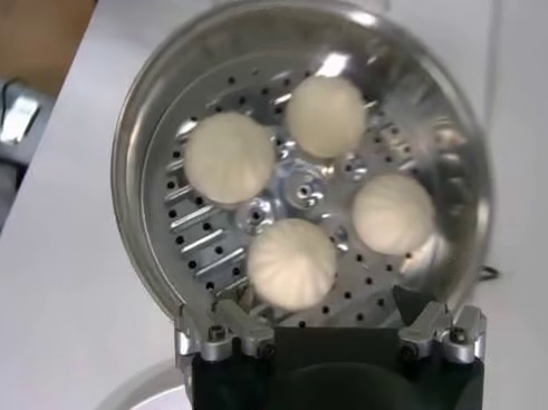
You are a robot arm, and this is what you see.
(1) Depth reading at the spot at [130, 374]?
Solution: About 16.7 inches.
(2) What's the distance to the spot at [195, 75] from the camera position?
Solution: That's 13.4 inches.
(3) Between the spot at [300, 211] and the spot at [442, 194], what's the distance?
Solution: The distance is about 5.4 inches.
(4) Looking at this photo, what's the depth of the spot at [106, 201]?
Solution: Depth: 18.3 inches.
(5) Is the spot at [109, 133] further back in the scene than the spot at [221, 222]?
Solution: yes
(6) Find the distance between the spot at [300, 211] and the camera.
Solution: It's roughly 13.6 inches from the lens.
